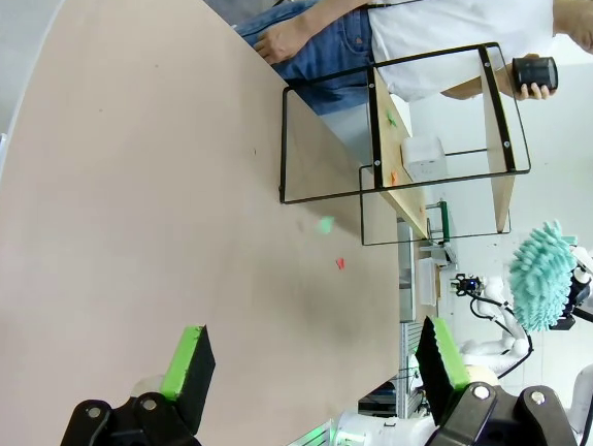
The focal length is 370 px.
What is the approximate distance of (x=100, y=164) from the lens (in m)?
0.291

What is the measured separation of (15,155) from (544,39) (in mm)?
925

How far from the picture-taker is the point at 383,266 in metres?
1.062

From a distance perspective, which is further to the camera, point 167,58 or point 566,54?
point 566,54

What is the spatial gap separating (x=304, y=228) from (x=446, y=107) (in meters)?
2.280

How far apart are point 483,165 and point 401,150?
252.5cm

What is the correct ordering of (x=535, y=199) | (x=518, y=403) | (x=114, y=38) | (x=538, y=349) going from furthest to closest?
(x=535, y=199)
(x=538, y=349)
(x=114, y=38)
(x=518, y=403)

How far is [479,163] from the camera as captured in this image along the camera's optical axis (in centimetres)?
276.7

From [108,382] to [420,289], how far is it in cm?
205.7

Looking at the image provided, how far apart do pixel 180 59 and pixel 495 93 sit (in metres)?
0.408

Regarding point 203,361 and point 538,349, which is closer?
point 203,361

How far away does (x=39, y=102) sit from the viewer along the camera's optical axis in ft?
0.776

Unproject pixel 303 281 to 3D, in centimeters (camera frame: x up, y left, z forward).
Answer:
(-9.6, -1.2, 61.1)

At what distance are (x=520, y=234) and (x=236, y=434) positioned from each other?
3406 millimetres

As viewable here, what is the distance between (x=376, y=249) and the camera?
102.2 centimetres

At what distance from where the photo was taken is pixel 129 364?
11.50 inches

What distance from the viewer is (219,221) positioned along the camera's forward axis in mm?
432

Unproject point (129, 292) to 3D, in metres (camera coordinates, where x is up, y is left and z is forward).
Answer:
(-0.062, 0.149, 0.306)

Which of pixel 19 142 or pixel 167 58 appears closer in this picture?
pixel 19 142

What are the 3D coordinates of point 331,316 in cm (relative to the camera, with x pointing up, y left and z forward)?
(-17.9, -6.8, 70.0)

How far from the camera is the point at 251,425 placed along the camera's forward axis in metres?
0.436

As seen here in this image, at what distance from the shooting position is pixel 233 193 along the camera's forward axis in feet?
1.516

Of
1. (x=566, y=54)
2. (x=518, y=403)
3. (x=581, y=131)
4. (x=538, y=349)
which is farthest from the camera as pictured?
(x=538, y=349)
